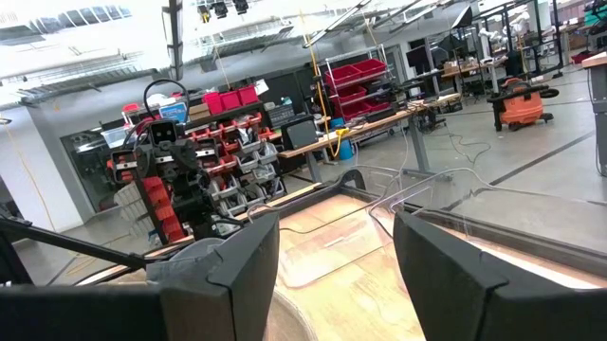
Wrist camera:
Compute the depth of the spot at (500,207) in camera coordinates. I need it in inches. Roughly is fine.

The estimated depth of the spot at (500,207) from the camera is 83 in.

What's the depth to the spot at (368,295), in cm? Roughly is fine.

The camera is separated from the spot at (368,295) by 40 cm.

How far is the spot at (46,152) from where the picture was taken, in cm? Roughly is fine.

The depth of the spot at (46,152) is 470 cm.

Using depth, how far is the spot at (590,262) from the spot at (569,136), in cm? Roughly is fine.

Measured point to point, the spot at (590,262) and the spot at (569,136) are 353 cm apart.

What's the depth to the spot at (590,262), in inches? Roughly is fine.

The spot at (590,262) lies at roughly 13 in from the camera.

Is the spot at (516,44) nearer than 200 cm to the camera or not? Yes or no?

no

